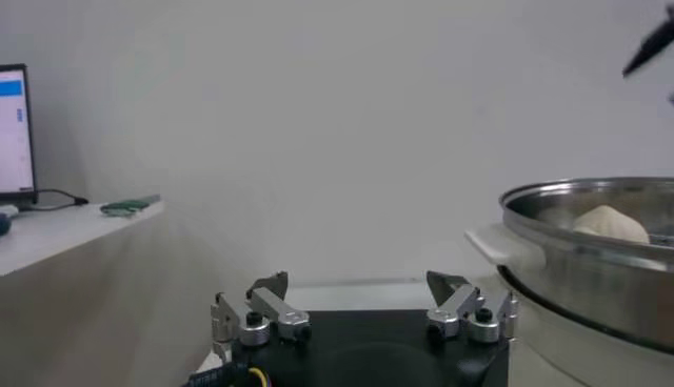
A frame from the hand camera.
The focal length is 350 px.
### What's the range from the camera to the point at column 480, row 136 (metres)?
Approximately 0.635 metres

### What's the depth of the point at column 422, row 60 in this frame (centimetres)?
Approximately 61.7 centimetres

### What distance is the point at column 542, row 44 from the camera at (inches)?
Approximately 23.5 inches

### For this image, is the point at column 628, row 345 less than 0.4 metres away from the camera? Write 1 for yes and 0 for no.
1

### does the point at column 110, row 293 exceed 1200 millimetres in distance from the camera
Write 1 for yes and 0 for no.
0

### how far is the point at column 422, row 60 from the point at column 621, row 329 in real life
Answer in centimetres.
Approximately 51.0 centimetres

